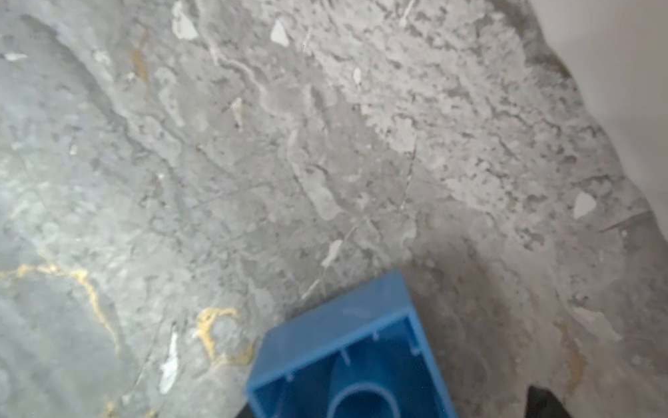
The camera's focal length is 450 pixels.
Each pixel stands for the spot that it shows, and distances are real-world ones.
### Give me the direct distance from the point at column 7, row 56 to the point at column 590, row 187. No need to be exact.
13cm

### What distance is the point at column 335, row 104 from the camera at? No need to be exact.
10cm

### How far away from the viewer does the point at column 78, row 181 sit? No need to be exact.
10cm

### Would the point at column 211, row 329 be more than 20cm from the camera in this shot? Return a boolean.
false

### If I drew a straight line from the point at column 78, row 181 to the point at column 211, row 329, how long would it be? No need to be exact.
4cm

